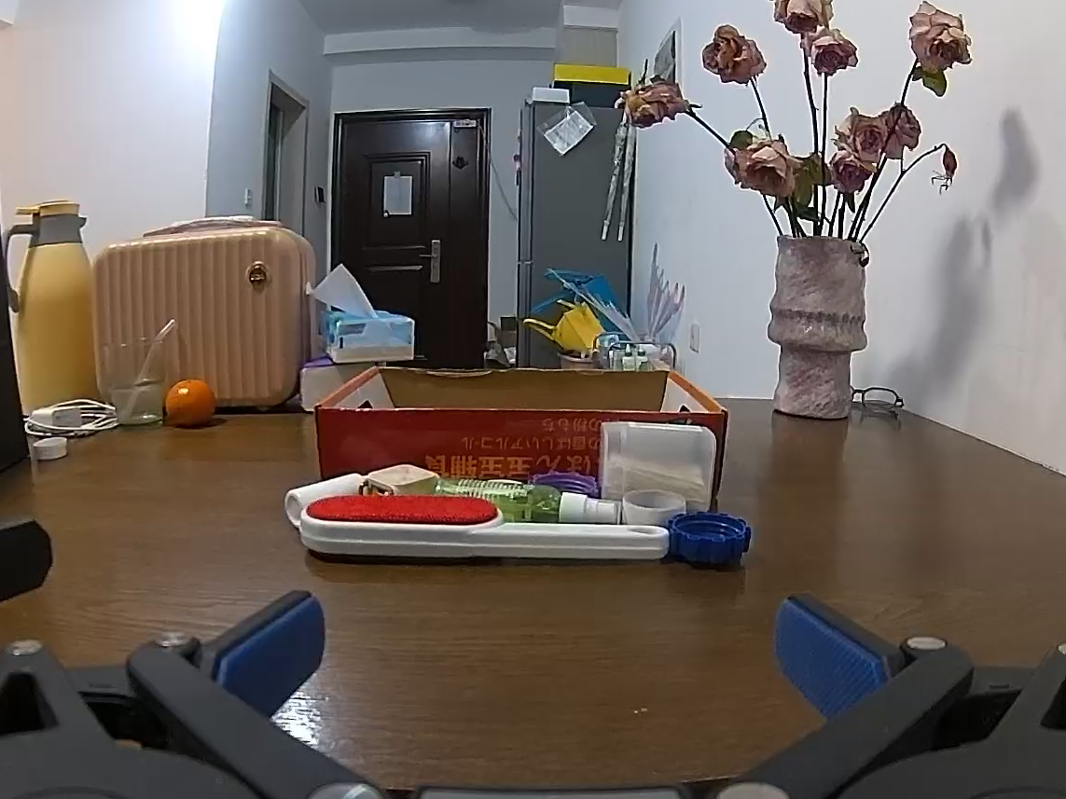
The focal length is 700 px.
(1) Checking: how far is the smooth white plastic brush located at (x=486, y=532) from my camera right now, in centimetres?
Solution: About 41.6 cm.
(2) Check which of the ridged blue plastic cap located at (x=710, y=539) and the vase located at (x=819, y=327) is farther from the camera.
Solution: The vase.
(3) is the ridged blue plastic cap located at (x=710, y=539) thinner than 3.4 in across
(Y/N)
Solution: Y.
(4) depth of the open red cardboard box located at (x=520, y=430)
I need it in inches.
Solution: About 21.0 in.
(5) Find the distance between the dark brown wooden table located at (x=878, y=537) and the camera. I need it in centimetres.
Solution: About 46.8 cm.
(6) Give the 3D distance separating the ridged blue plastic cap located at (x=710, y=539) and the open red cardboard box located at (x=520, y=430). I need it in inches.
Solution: About 7.1 in.
